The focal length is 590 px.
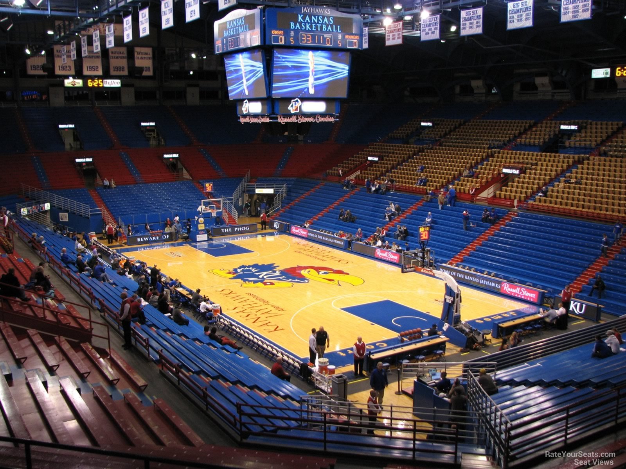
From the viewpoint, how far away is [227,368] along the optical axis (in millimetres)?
14836

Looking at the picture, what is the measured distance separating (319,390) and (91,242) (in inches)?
815

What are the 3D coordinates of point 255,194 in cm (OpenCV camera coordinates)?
(-454, -315, 4662)

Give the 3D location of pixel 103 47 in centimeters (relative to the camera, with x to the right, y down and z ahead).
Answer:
(-1603, -1430, 4528)

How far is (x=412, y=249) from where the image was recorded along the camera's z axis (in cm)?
3203

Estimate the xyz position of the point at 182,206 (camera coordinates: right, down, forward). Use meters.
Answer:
(-9.40, -1.98, 42.56)

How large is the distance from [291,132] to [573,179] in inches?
737

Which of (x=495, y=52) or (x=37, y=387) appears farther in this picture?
(x=495, y=52)

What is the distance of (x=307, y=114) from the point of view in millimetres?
18078

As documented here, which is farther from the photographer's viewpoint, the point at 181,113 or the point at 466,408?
the point at 181,113

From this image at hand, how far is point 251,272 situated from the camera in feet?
97.1

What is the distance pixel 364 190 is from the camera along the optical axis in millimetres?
41031

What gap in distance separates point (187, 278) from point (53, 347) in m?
15.2

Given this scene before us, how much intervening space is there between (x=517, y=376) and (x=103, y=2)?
74.6 ft

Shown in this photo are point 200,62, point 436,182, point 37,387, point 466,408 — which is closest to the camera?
point 37,387

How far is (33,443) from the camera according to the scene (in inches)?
234

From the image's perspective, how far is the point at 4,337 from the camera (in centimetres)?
1268

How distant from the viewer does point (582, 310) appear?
74.9 feet

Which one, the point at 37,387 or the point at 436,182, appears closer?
the point at 37,387

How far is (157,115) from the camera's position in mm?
51031

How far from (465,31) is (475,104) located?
24210mm

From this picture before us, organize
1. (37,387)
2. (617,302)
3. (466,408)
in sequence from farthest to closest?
(617,302), (466,408), (37,387)

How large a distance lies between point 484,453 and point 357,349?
7.34 meters
